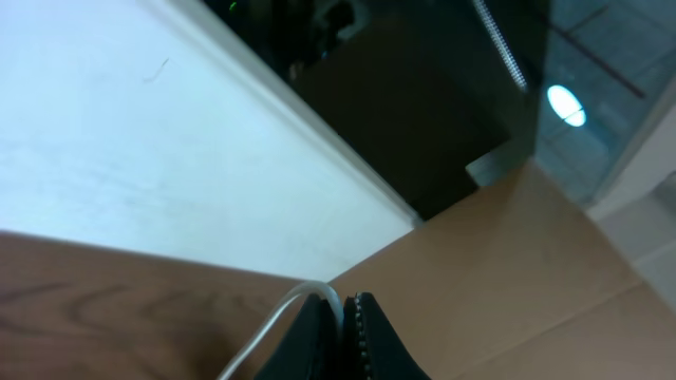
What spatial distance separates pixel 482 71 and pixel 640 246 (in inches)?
114.91

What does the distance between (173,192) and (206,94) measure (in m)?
0.182

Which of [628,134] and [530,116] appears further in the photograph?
[628,134]

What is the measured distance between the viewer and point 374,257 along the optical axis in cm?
112.2

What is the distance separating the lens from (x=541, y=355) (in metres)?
0.862

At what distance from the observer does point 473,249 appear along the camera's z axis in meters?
0.999

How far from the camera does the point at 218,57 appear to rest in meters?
0.369

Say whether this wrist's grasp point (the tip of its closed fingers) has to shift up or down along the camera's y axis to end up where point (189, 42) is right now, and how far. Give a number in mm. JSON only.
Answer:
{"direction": "up", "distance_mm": 182}

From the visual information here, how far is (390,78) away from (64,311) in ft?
1.963

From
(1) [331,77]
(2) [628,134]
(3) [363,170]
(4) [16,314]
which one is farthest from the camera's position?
(2) [628,134]

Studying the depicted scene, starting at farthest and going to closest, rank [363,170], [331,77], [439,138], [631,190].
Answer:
1. [631,190]
2. [439,138]
3. [363,170]
4. [331,77]

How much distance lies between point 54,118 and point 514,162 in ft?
3.530

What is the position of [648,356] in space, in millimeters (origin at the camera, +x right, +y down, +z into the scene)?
(700, 378, 775)

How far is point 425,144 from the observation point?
0.841 metres

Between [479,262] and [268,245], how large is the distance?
1.984ft

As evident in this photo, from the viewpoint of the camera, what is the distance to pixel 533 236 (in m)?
0.941

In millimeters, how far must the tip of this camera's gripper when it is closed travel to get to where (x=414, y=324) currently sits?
1008

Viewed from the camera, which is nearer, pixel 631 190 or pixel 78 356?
pixel 78 356

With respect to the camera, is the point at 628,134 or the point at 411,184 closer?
the point at 411,184

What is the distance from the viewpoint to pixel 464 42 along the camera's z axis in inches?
24.65

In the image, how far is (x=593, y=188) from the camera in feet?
7.875

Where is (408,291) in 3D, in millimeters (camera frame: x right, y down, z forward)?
(206, 309, 1044)

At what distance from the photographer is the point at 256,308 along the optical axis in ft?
2.545

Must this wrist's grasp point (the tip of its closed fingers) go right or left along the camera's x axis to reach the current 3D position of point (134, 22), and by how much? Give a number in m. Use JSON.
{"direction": "left", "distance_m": 0.185}

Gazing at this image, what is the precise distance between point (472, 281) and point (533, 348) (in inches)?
8.52

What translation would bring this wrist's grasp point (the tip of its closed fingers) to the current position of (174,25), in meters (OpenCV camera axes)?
(-0.158, -0.191, 0.231)

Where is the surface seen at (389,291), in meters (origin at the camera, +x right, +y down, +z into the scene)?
(0.152, 0.316, 1.068)
